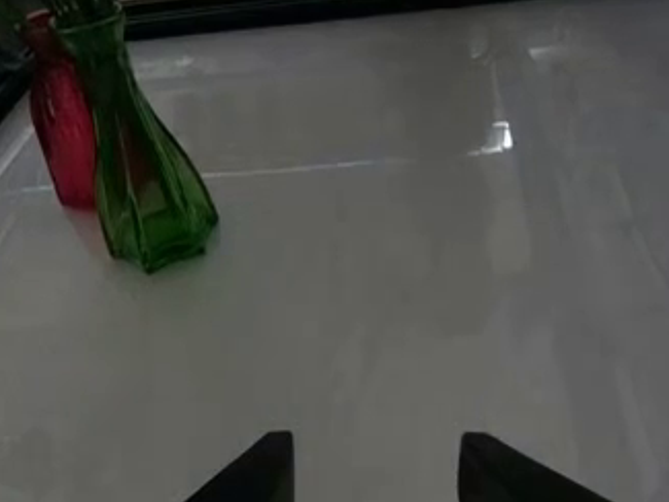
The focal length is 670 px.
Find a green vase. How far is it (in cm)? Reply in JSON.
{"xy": [157, 210], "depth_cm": 34.8}
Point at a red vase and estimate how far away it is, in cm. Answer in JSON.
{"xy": [60, 110], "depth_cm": 37.4}
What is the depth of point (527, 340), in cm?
30.0
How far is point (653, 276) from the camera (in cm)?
31.8
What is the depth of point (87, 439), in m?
0.29
